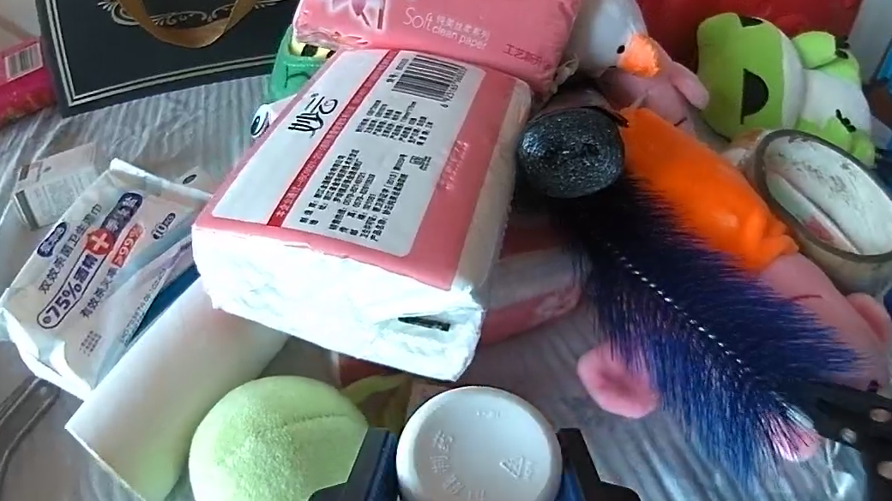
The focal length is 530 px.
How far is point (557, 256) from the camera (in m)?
0.221
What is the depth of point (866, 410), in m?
0.137
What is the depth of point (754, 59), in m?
0.376
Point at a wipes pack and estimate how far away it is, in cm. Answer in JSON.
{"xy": [92, 278], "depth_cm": 19.0}
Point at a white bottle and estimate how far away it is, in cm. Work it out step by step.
Location: (478, 475)
Edges: (397, 476), (560, 486)
Size in the image = sqrt((560 - 397)^2 + (486 - 476)^2) = 163 px
Real size: about 3.2 cm
Depth = focal length * real size / size in the image = 530 * 3.2 / 163 = 10.4 cm
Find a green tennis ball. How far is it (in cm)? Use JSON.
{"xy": [272, 458], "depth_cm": 14.4}
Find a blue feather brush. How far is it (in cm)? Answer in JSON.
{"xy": [701, 321], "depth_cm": 18.6}
